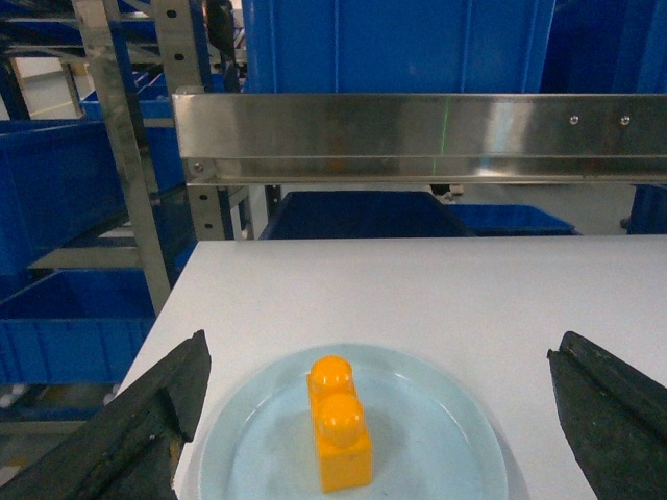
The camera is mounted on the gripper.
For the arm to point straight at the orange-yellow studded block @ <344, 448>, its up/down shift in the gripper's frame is 13.8 cm down.
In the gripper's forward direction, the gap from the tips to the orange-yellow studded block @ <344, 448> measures 7.4 cm.
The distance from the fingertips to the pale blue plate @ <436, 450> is 20.6 cm.
